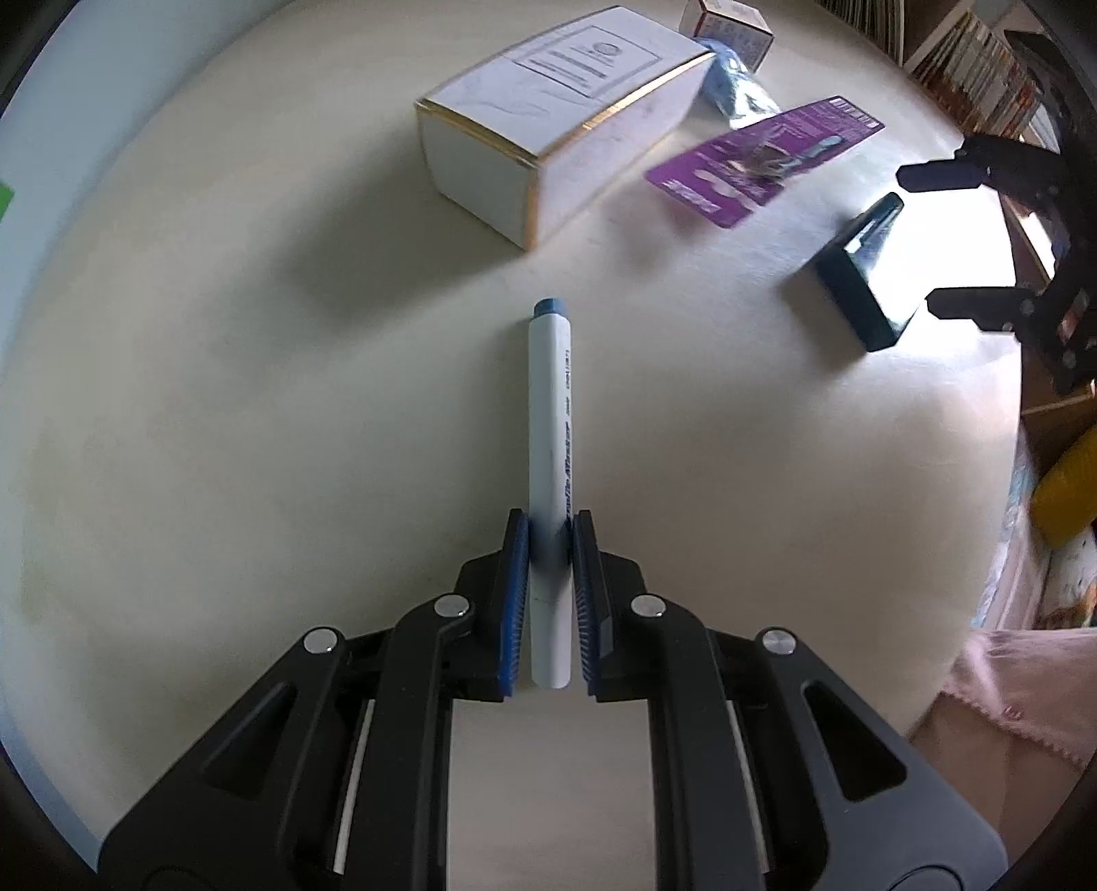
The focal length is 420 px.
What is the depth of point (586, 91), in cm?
8.8
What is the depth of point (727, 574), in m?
0.122
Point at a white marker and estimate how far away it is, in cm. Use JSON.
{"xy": [550, 412], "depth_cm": 11.7}
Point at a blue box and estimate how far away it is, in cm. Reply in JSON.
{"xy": [858, 295], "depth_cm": 12.7}
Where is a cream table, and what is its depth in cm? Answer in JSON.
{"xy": [240, 412], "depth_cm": 11.4}
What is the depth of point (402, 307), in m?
0.123
